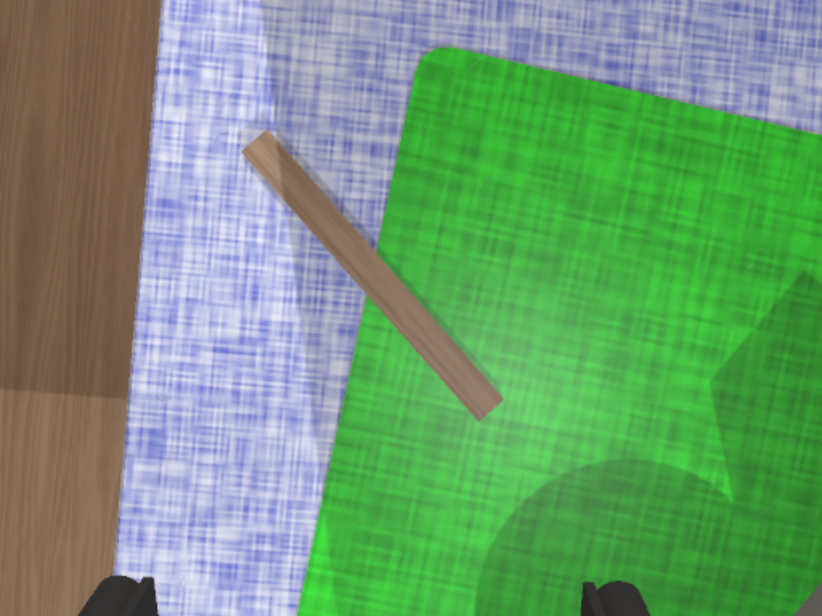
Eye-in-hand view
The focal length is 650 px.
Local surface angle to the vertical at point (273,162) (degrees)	90
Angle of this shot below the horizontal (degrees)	87
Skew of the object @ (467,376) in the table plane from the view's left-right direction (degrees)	49
